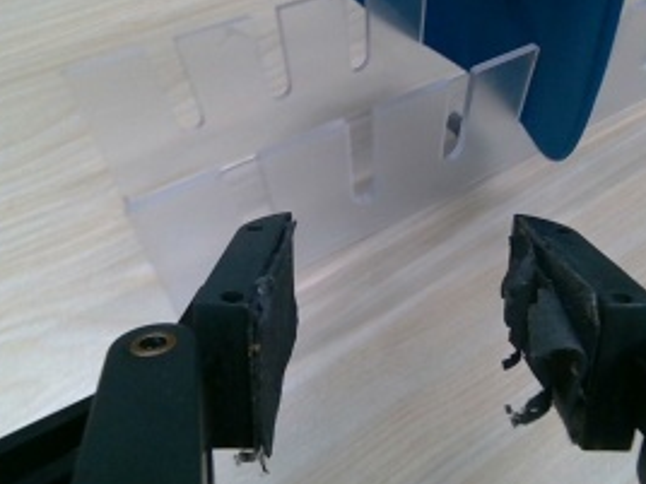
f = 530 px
Question: What's the distance to the point at (6, 22) from the camera position?
Answer: 0.305 metres

Question: What's the distance to the cap at (500, 15) from the camera position?
Answer: 0.188 metres

Question: What's the distance to the rack at (331, 172) from the camera position?
Answer: 0.165 metres

Question: What's the distance to the point at (461, 359) from the camera position?
Answer: 0.180 metres

